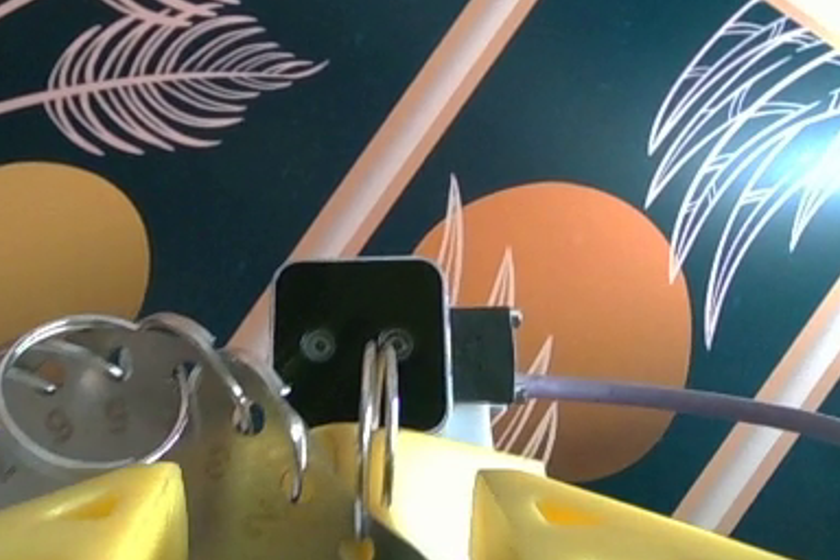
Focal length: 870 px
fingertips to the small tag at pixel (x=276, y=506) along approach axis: 0.019 meters
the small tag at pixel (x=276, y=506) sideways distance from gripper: left by 0.007 meters
